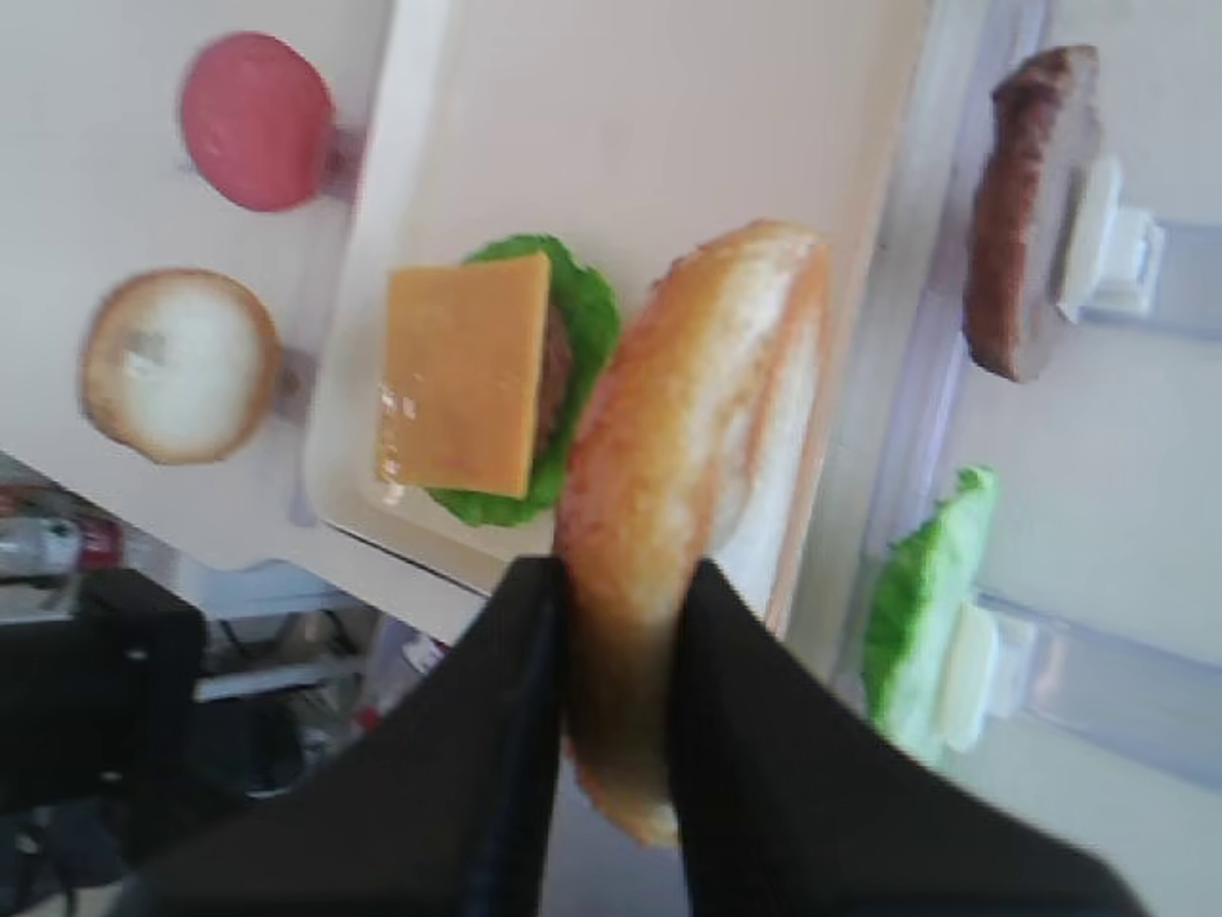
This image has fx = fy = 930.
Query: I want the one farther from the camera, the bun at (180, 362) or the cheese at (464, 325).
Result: bun
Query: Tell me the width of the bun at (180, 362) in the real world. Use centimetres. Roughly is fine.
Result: 9
